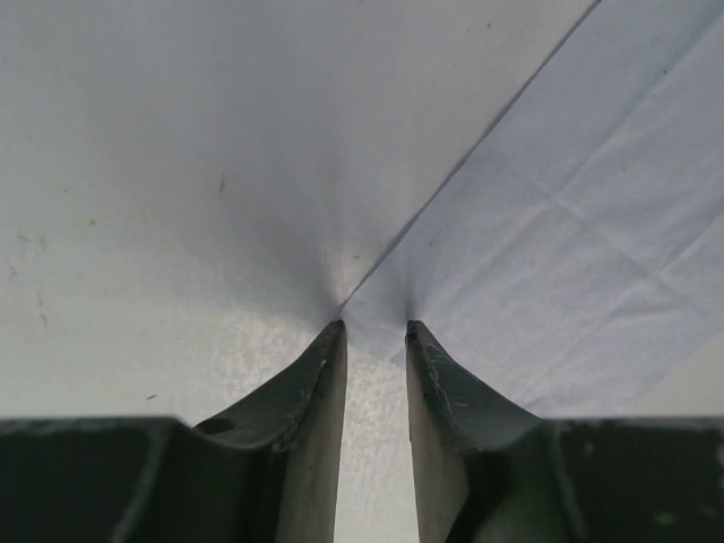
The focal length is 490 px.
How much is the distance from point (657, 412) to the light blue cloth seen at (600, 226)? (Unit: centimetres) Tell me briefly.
11.6 centimetres or so.
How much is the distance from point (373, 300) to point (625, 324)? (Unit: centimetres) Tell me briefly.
9.6 centimetres or so.
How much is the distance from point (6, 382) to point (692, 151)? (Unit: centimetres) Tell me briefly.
20.8 centimetres or so.
